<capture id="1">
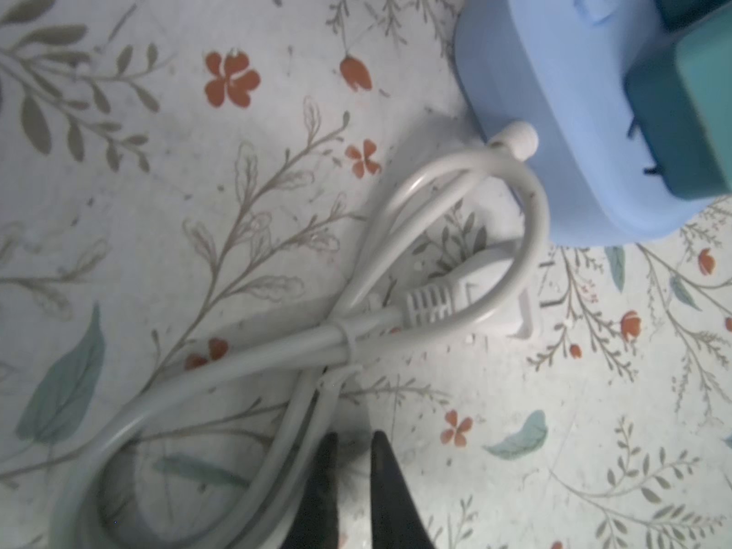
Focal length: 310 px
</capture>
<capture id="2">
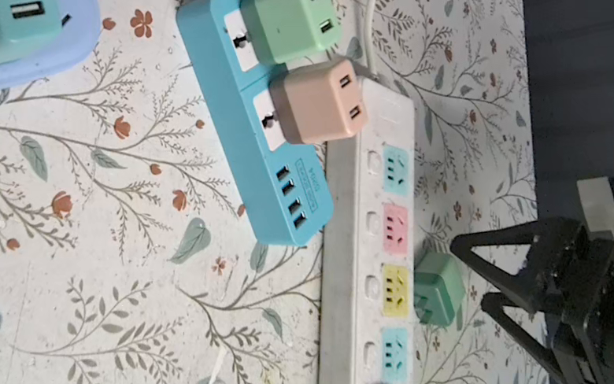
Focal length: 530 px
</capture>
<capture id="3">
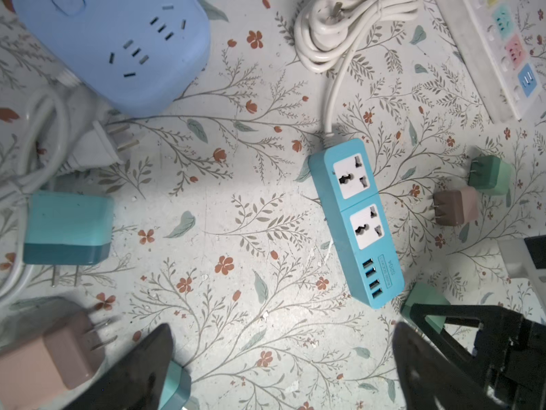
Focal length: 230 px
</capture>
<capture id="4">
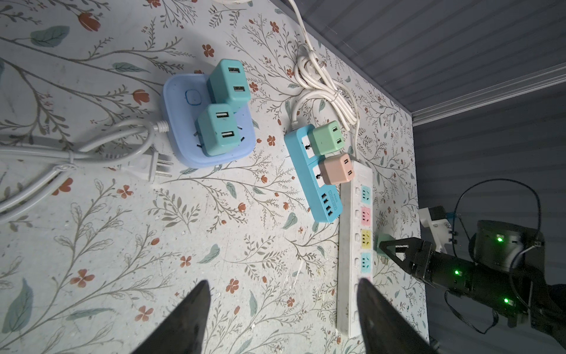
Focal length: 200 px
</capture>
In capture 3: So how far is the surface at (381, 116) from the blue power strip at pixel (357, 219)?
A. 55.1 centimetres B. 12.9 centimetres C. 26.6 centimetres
B. 12.9 centimetres
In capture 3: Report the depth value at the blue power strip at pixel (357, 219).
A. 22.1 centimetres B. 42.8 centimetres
A. 22.1 centimetres
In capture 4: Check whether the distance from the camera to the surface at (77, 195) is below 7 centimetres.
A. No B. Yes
A. No
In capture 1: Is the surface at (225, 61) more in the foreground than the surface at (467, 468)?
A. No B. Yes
B. Yes
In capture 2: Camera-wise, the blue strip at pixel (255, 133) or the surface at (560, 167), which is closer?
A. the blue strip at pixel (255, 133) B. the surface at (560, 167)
A. the blue strip at pixel (255, 133)
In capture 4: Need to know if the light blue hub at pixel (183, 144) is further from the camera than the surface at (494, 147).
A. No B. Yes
A. No
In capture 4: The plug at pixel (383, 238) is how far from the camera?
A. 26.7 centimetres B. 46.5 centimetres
B. 46.5 centimetres
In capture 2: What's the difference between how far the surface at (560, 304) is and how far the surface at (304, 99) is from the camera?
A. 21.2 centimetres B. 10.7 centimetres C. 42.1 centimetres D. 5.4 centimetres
B. 10.7 centimetres
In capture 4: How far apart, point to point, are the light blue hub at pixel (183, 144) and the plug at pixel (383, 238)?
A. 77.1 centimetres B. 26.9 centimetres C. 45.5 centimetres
C. 45.5 centimetres
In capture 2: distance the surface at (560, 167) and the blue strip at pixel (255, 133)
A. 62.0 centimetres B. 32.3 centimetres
A. 62.0 centimetres
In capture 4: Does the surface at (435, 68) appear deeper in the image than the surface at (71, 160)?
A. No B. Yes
B. Yes
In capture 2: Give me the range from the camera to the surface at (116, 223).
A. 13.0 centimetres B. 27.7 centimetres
B. 27.7 centimetres
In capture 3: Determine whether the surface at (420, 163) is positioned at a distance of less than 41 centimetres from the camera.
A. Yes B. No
A. Yes
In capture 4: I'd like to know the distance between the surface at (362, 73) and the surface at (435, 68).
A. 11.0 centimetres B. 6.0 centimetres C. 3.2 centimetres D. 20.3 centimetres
D. 20.3 centimetres
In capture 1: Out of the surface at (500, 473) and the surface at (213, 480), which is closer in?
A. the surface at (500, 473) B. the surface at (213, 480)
B. the surface at (213, 480)
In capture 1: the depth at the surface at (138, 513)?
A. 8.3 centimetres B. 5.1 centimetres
A. 8.3 centimetres
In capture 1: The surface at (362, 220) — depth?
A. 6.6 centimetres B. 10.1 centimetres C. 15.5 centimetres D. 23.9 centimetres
B. 10.1 centimetres
